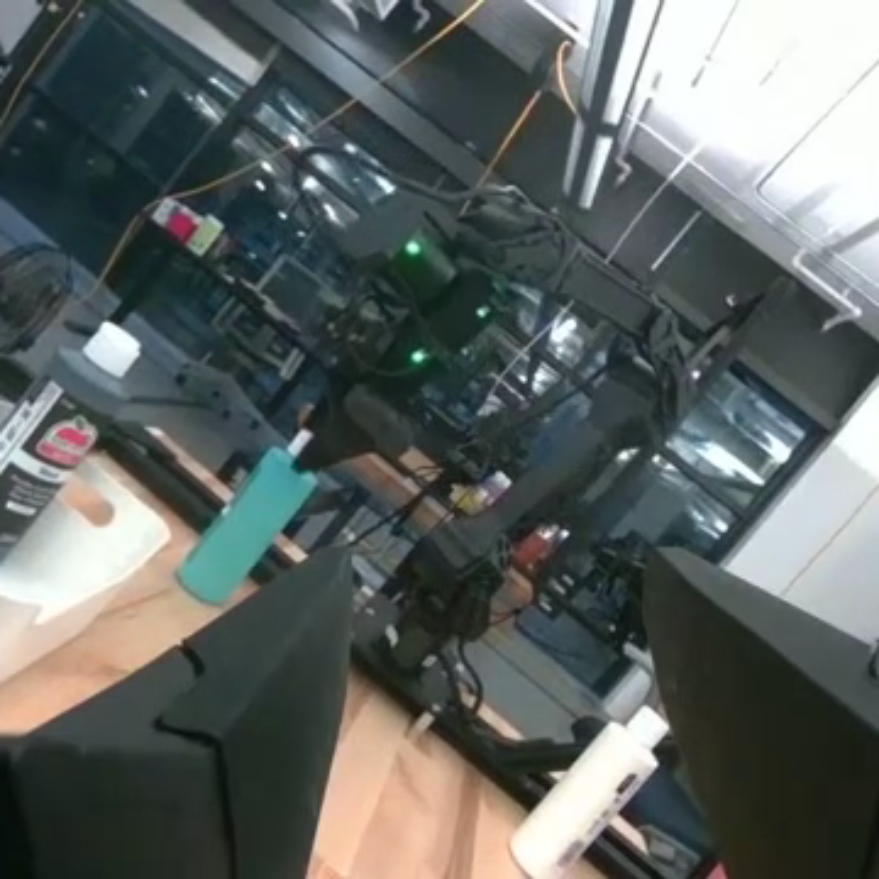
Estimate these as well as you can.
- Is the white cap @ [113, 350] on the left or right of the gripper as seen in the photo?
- Easy: left.
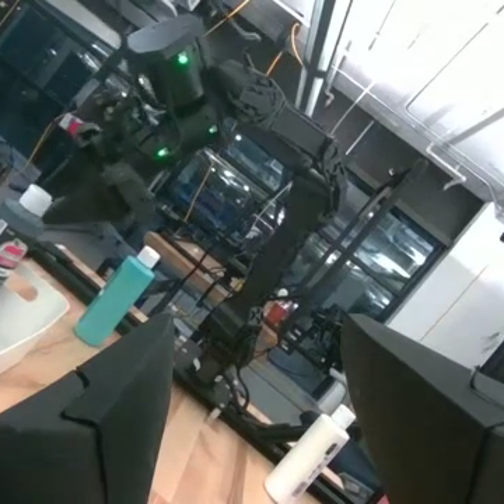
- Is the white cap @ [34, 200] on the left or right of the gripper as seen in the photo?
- Easy: left.
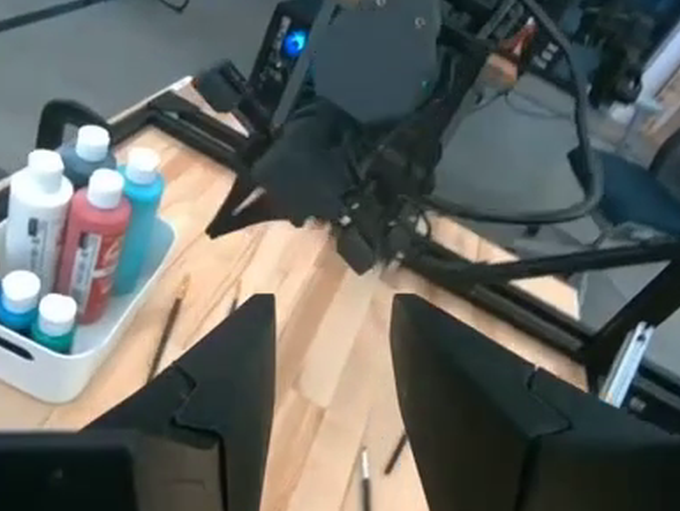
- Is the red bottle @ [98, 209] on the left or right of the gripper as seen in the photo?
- Easy: left.
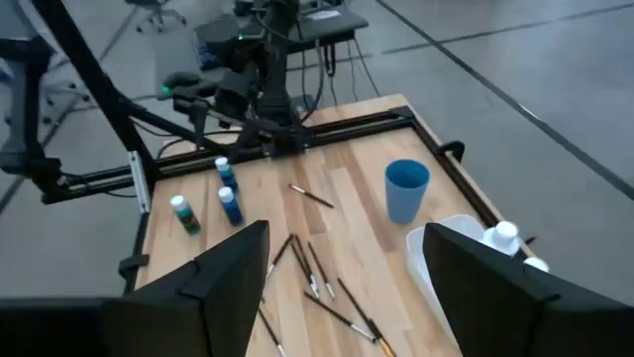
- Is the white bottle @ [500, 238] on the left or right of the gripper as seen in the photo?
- Easy: right.
